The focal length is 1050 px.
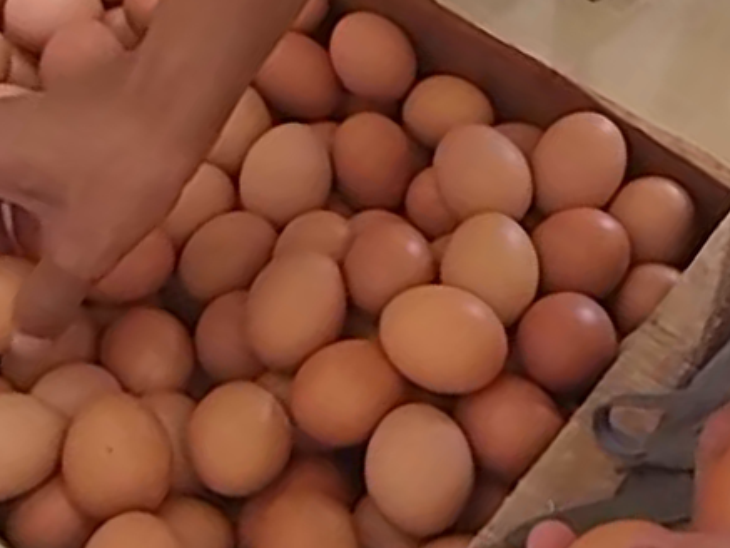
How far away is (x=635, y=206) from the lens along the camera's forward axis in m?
0.48

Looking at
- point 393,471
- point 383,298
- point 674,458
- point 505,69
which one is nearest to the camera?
point 674,458

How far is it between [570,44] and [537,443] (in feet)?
1.50

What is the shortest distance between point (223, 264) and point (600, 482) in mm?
210

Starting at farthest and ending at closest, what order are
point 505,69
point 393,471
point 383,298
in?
point 505,69 > point 383,298 > point 393,471

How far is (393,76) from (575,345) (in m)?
0.19

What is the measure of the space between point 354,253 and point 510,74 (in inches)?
5.30

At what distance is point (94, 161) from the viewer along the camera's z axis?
38.8cm

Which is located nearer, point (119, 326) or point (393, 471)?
point (393, 471)

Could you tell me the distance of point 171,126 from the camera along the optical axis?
385 mm

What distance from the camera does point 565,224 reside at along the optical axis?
0.47 metres

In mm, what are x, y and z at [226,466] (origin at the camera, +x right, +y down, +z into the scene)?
(-55, 76, 420)

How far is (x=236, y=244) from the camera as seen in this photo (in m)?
0.50

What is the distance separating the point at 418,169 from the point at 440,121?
0.100ft

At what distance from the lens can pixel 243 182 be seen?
527mm

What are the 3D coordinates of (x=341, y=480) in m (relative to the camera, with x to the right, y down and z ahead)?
(-0.010, 0.088, 0.449)

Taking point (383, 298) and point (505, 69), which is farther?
point (505, 69)

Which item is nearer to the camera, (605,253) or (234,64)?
(234,64)

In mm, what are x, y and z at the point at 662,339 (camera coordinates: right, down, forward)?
(118, 26, 412)

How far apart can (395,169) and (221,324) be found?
12.6cm

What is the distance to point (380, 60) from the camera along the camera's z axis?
21.53 inches

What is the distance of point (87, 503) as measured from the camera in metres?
0.40

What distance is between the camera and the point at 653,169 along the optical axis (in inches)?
19.19
